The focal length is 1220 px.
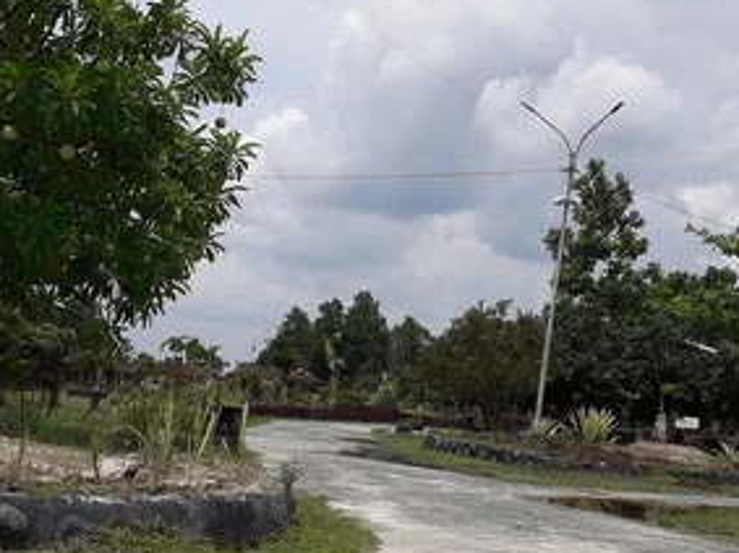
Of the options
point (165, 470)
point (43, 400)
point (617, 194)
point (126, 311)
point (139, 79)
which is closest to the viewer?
point (165, 470)

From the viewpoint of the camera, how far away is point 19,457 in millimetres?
8070

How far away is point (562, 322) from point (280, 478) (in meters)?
26.5

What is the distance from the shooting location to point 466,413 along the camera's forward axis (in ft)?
129

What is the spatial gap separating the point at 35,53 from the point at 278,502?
628 centimetres

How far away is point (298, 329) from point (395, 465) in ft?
138

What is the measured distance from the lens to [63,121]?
11346 millimetres

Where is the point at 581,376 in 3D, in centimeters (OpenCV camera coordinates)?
(619, 296, 3575)

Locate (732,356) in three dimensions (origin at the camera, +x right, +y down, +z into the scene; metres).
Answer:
(10.14, 2.24, 34.19)

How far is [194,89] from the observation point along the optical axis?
13.9 metres

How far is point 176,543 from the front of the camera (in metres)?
7.95

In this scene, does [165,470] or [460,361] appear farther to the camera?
[460,361]

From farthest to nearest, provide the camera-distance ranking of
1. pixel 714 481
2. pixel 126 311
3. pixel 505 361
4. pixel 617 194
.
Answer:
pixel 617 194 → pixel 505 361 → pixel 714 481 → pixel 126 311

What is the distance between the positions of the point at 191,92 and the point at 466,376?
19.5 metres

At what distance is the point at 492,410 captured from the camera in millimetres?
34123

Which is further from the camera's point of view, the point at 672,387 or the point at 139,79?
the point at 672,387

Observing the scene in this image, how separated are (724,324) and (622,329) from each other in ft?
29.4

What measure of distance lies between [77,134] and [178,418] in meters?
2.83

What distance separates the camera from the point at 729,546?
12281 millimetres

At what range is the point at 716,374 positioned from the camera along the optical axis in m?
35.0

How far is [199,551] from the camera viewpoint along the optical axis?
26.2ft

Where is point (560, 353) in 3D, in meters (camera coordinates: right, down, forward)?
(5.51, 2.24, 35.35)

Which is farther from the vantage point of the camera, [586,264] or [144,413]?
[586,264]
